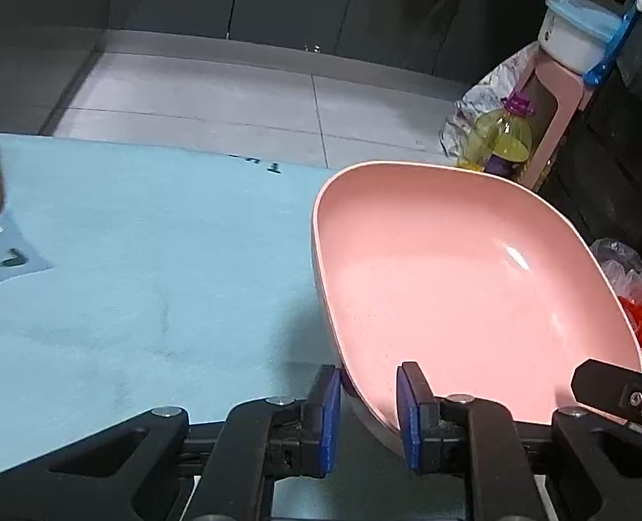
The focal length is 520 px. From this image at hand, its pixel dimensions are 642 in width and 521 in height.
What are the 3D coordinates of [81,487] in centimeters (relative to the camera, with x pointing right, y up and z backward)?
(-3.6, -3.3, -6.6)

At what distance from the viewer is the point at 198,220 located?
0.321 meters

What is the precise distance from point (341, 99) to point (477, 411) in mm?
1610

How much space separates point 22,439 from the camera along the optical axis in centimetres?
19.7

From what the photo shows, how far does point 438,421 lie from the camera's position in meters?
0.110

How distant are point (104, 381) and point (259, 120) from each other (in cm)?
128.2

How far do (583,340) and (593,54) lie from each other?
104.4cm

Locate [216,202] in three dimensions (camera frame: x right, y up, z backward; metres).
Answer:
(-0.069, 0.038, -0.335)

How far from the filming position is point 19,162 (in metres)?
0.320

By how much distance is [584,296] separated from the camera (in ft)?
0.734

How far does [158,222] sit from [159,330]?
0.268 ft

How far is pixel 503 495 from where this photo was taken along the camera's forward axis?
0.219 feet

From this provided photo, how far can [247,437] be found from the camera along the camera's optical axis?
0.091 m

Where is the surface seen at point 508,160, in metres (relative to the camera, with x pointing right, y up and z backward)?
(0.445, 0.240, -1.167)

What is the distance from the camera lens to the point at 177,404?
231 mm

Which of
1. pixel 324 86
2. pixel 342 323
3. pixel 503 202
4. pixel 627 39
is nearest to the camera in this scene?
pixel 342 323

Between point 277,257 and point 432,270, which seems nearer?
point 432,270

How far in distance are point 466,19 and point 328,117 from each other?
22.53 inches

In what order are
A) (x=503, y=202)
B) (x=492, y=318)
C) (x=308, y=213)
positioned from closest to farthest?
(x=492, y=318), (x=503, y=202), (x=308, y=213)

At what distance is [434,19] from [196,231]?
1.494 m

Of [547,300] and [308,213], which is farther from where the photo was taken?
[308,213]

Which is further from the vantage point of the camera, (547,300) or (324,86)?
(324,86)

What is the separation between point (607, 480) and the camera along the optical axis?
6.5 cm
